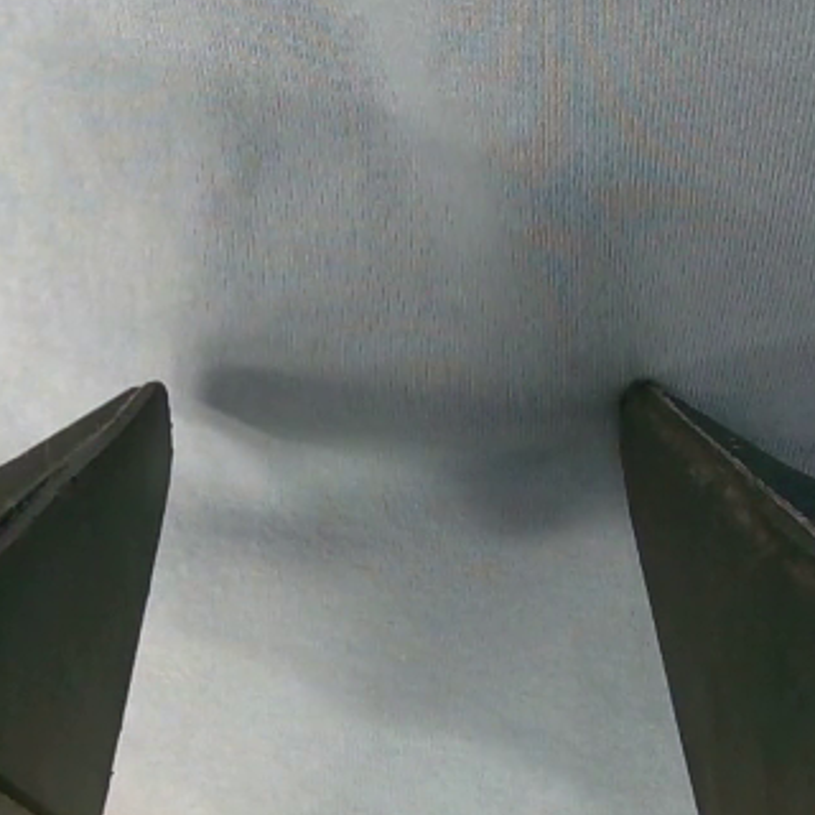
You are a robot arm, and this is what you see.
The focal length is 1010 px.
How much distance separates the camera from the cloth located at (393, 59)? [cm] -> 12.9
